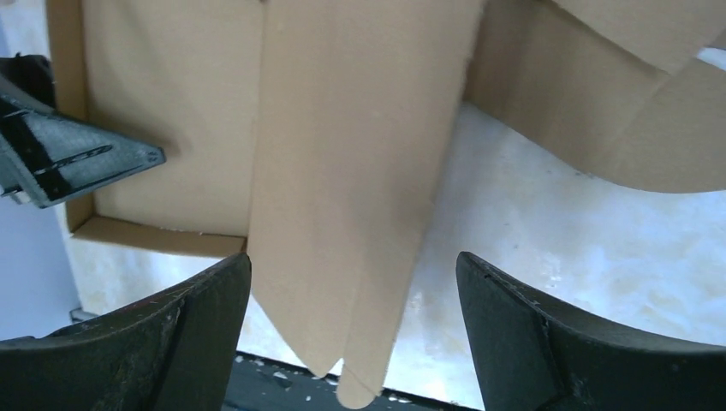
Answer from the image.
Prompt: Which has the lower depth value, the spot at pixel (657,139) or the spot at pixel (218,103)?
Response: the spot at pixel (657,139)

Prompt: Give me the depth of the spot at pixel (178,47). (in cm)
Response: 26.0 centimeters

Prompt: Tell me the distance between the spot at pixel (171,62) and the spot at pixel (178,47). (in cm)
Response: 1.2 centimeters

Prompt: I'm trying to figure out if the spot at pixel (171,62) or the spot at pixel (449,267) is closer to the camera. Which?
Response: the spot at pixel (449,267)

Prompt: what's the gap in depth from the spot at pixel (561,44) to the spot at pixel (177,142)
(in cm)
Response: 12.1 centimeters

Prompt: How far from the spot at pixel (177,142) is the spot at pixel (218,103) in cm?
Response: 4.9 centimeters

